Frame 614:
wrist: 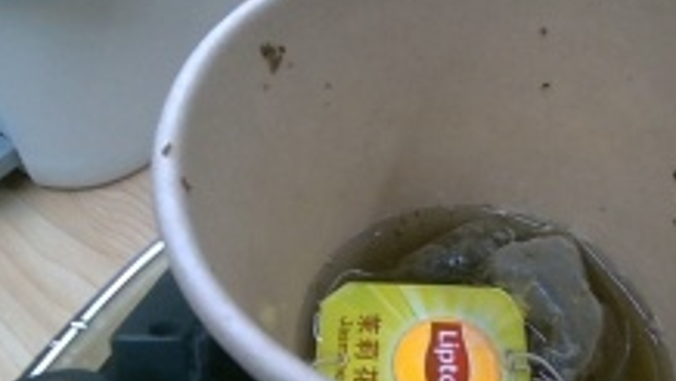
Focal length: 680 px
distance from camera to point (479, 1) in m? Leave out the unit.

0.090

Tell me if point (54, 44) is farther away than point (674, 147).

Yes

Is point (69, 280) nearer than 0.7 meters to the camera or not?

Yes

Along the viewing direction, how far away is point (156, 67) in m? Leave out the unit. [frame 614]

0.359

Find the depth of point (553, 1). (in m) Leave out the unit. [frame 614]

0.087

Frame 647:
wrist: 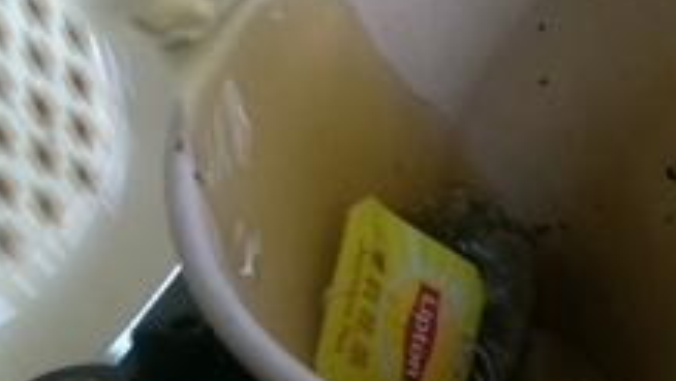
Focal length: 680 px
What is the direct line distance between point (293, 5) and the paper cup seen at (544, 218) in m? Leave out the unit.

0.064

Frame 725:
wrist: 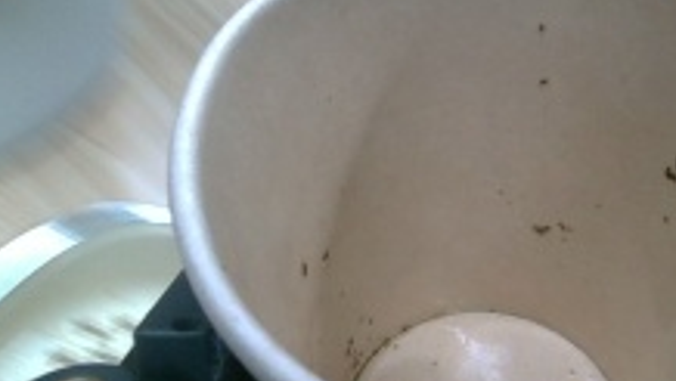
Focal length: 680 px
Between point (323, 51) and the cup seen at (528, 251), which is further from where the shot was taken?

cup seen at (528, 251)

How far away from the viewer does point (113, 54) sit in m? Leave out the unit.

0.469

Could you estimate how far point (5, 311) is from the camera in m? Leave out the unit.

0.204

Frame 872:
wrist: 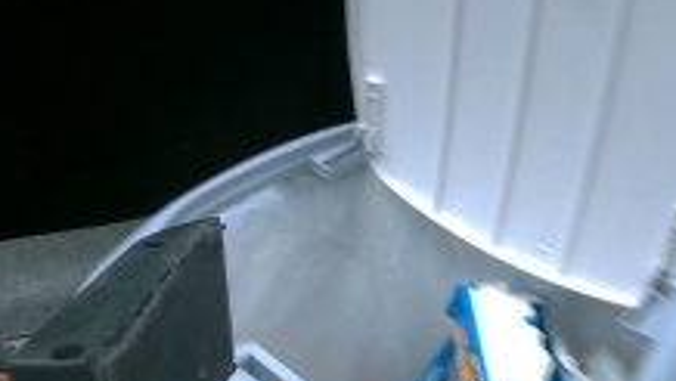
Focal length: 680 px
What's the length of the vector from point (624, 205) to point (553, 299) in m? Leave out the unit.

0.061

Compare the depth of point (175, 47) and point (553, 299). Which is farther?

point (175, 47)

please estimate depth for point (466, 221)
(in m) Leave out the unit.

0.286

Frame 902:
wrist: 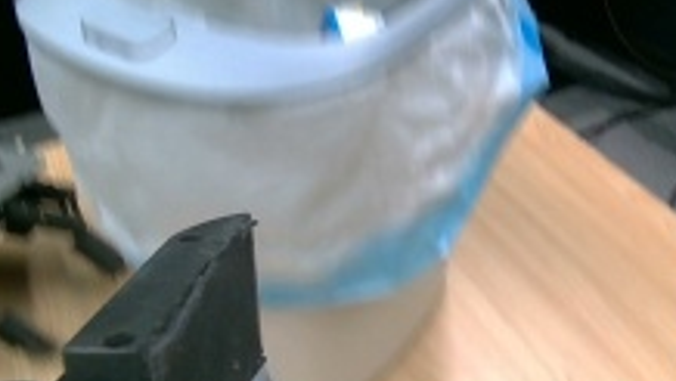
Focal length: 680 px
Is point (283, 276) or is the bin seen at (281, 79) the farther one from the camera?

point (283, 276)

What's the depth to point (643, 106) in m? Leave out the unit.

1.716

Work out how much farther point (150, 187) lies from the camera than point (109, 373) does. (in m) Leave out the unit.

0.222

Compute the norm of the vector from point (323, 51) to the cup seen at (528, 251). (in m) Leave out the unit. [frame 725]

0.066

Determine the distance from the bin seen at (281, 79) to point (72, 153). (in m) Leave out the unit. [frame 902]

0.121

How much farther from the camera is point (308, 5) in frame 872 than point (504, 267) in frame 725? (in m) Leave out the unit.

1.218

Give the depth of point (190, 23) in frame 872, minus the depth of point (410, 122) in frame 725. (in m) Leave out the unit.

1.227

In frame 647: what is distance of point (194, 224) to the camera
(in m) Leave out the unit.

0.062

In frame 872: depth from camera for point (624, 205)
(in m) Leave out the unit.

0.226

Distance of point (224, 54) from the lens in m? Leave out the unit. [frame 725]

0.075

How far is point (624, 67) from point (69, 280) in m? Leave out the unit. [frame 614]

0.309

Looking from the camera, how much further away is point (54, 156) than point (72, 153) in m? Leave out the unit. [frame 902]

0.300

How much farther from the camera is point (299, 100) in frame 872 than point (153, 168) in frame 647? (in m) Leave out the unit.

1.139

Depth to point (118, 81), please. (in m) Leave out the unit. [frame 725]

0.470

